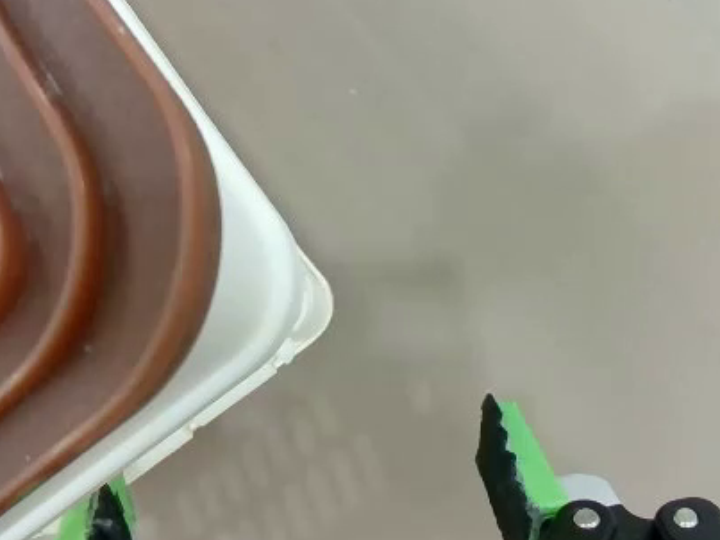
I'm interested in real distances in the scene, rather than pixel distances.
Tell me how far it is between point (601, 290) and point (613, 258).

Straight-line distance, point (601, 290) to point (613, 258): 1.4 cm.

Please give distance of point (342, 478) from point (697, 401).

The distance from point (342, 478) to point (697, 401) is 15.0 cm.

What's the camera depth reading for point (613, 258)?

Point (613, 258) sits 24.8 cm from the camera.

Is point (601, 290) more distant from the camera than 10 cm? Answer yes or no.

Yes.

